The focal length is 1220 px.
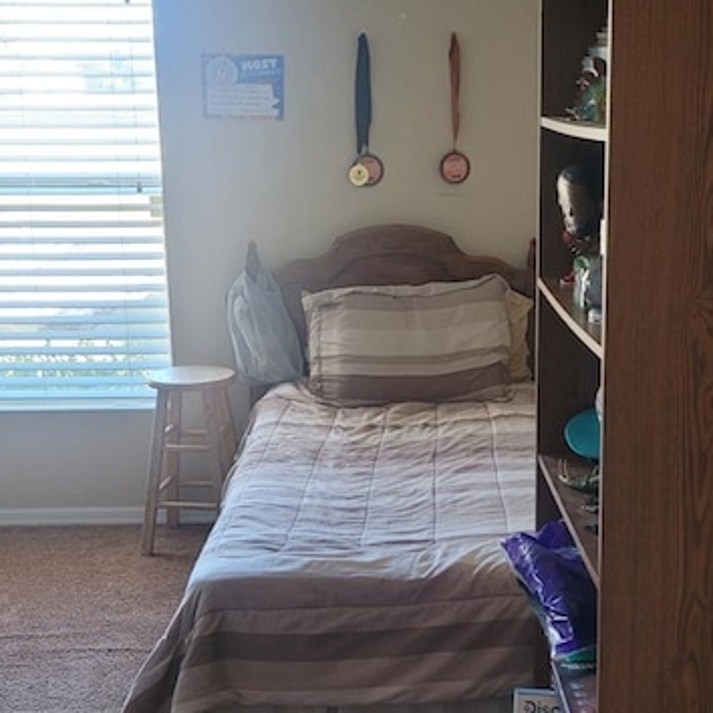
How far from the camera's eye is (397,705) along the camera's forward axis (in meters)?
2.70

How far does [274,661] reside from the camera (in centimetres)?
269

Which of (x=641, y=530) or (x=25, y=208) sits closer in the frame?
(x=641, y=530)

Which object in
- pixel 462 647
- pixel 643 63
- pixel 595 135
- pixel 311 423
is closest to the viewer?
pixel 643 63

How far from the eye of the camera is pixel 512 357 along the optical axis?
4216mm

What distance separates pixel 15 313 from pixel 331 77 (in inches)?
56.2

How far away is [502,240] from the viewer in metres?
4.36

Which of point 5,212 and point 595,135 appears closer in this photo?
point 595,135

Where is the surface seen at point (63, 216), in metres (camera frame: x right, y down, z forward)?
(-1.04, -0.50, 4.47)

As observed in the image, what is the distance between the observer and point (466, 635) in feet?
8.73

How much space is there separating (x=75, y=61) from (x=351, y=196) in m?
1.05

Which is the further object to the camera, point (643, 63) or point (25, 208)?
point (25, 208)

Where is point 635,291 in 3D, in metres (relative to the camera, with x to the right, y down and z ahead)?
(0.39, -0.09, 1.70)

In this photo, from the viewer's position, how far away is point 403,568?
8.88 feet

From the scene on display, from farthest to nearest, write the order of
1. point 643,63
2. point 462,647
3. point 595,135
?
1. point 462,647
2. point 595,135
3. point 643,63

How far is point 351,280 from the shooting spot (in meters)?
4.34

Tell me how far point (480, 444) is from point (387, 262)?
99 cm

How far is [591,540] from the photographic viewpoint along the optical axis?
2.07m

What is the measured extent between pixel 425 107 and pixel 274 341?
98cm

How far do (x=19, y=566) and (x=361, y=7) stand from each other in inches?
88.1

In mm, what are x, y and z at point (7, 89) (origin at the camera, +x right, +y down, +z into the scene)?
(-1207, -926, 4378)

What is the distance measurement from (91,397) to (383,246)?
1219 millimetres

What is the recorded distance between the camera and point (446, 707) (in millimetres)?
2698
